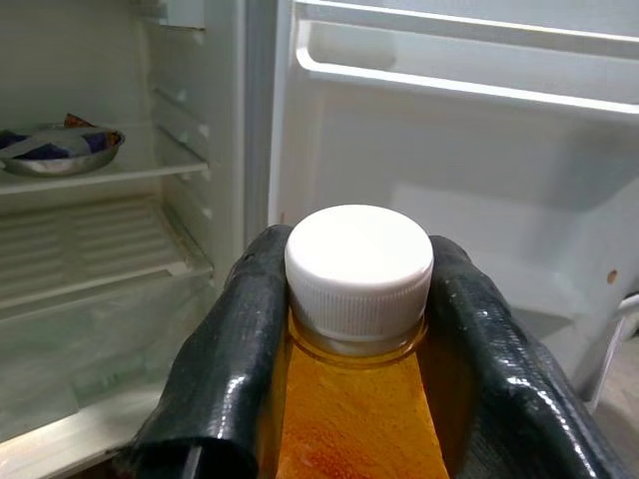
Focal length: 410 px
Checking: how far is the orange bottle from my camera right now? Round it.
around 8 cm
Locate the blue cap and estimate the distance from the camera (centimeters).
not found
